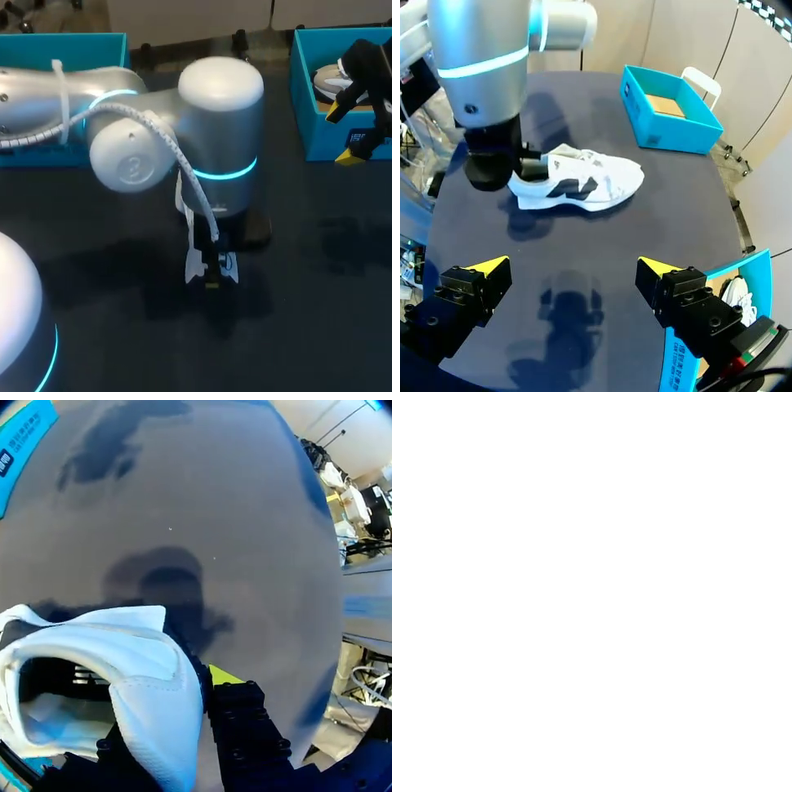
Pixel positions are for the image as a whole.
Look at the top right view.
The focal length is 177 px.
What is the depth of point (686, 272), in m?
0.07
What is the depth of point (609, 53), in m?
1.29
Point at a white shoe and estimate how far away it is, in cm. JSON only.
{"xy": [583, 182], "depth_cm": 32.7}
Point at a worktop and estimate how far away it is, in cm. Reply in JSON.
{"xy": [571, 267], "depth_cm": 36.7}
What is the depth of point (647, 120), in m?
0.45
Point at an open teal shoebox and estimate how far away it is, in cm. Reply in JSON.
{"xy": [663, 116], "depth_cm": 40.3}
